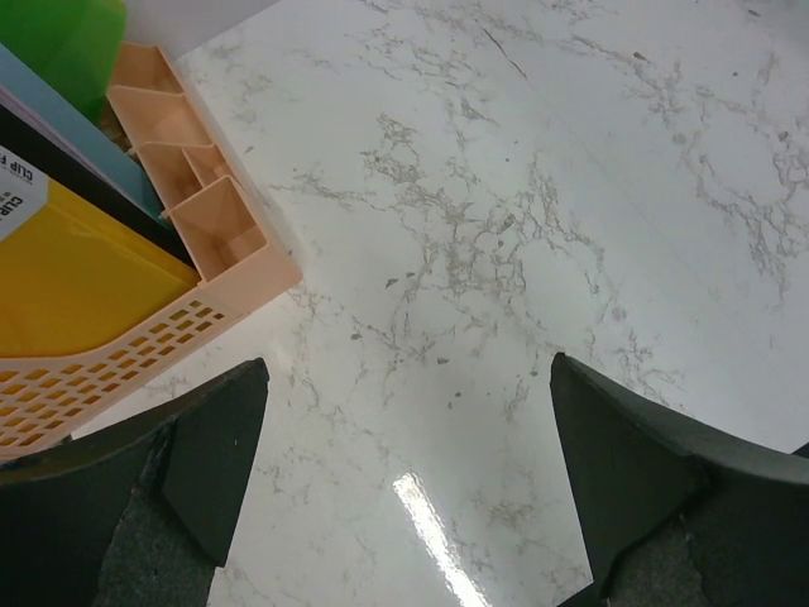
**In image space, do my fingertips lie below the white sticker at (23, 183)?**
yes

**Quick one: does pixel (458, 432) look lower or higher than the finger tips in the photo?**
lower

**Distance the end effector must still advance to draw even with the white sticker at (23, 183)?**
approximately 136mm

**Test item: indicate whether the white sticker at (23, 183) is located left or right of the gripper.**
left

